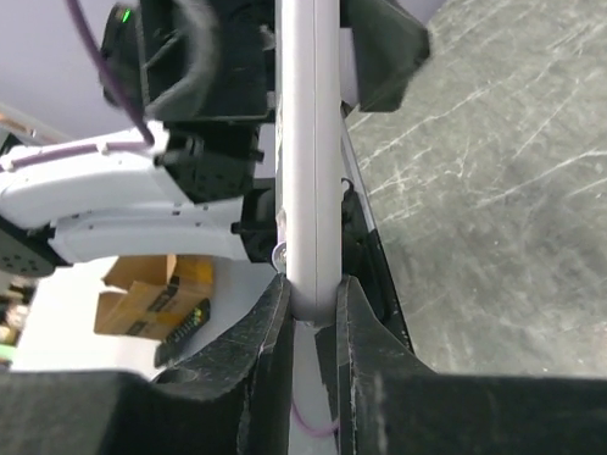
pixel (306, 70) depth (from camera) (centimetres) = 13.3
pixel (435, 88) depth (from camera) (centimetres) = 55.3
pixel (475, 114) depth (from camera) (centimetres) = 48.1
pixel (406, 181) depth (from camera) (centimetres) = 53.7
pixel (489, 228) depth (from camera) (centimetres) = 41.3
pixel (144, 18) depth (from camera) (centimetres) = 23.0
